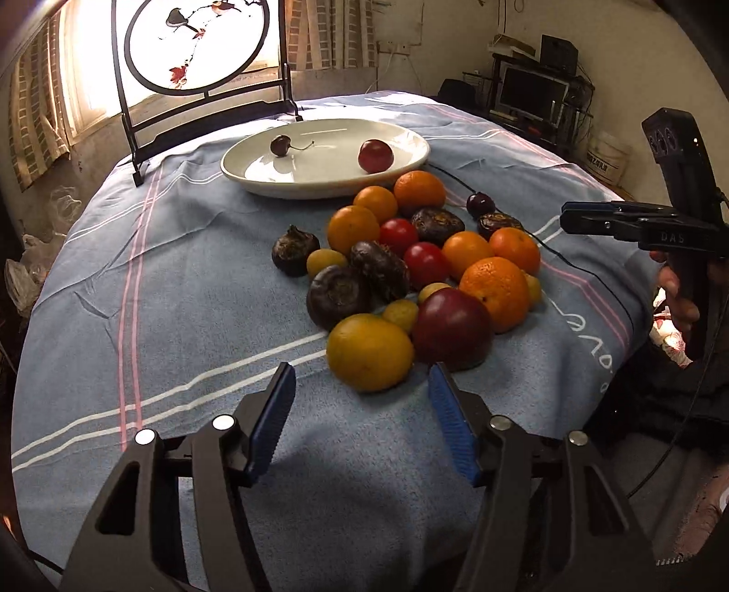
How far apart are pixel 314,60 and pixel 200,208 in real space, point to point, in inches? Say it as you would aloud.
Answer:
Forty inches.
Find the distance between pixel 322,144 and the camera. In inches, please. Say it as you would aloud.
Answer:
Fourteen inches.
For this image, determine the depth of pixel 463,259. In inches, please. Say it as you would aloud.
Answer:
Seven inches.
